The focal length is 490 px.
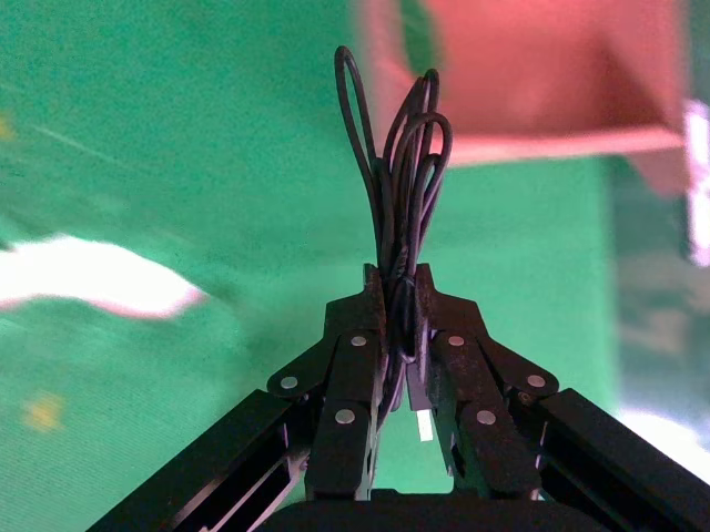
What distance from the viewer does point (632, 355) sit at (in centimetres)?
33.5

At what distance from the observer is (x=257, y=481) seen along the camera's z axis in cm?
8.7

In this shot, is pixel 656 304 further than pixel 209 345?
Yes

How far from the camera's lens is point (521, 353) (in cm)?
29.9

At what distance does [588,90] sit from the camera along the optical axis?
0.31 m

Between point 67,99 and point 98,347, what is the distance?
10.7cm

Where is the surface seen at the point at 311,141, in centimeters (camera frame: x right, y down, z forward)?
(-2.2, -6.3, 24.5)

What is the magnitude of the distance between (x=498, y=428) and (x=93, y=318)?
0.19 meters

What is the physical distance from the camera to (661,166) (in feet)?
1.11

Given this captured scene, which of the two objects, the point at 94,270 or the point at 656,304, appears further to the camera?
the point at 656,304

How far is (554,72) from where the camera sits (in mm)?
298

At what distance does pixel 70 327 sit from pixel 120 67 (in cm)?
11.5

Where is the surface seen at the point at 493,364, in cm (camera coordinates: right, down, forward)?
(3.0, 2.1, 10.5)

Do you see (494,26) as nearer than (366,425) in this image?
No

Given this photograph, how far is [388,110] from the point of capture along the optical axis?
0.26 metres

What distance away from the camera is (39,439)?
0.676 ft

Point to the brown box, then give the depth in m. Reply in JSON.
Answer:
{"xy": [536, 67], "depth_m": 0.293}

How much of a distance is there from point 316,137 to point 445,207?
0.08m
